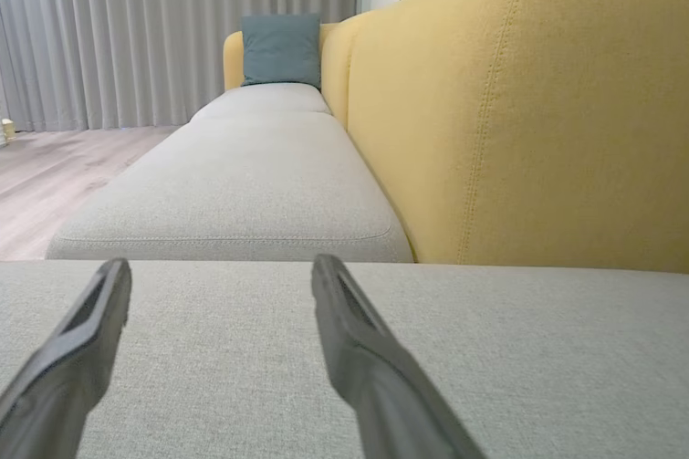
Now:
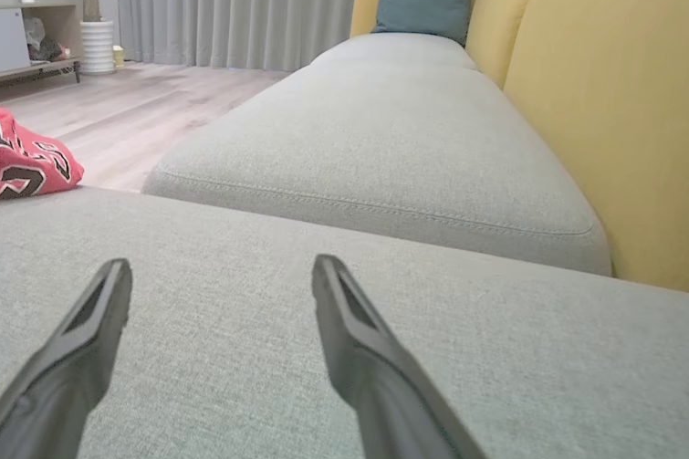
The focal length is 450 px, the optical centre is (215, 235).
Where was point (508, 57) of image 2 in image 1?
[348, 98]
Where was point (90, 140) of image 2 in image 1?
out of view
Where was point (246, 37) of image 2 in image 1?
[133, 98]
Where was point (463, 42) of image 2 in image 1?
[318, 86]
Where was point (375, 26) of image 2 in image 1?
[244, 79]
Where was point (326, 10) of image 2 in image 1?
[202, 66]
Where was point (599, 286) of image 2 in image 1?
[363, 270]
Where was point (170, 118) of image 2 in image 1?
[69, 183]
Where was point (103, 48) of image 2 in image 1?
out of view
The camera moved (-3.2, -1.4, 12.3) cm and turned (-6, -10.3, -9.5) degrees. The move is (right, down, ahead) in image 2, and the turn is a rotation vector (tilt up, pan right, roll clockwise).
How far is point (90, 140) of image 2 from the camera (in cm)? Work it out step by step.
Same point in image 1: out of view, so can't triangulate
Depth: about 187.2 cm
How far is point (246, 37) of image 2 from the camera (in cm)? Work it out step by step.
Same point in image 1: (133, 98)
Lens distortion: small
With the camera's turn undone = (133, 98) rotated by (6, 10.3, 9.5) degrees = (241, 41)
Parallax in x = 241 - 246 = -5 px, too small to triangulate
Depth: about 359.4 cm
